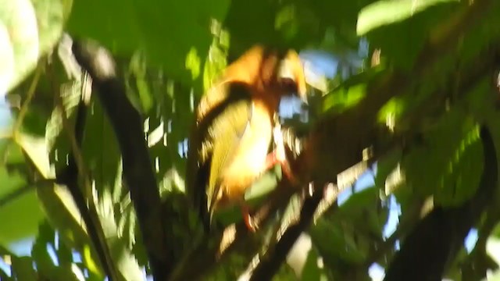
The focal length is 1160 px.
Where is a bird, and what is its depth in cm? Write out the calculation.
Location: (241, 130)
Edges: (201, 221), (275, 49)
Span in pixels = sqrt((275 - 201)**2 + (221 - 49)**2) = 187 px
Physical span ~ 9.3 cm
Distance = focal length * physical span / span in pixels = 1160 * 9.3 / 187 = 57.7 cm
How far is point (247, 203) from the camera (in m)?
0.60
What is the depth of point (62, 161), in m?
0.57
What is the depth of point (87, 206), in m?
0.55
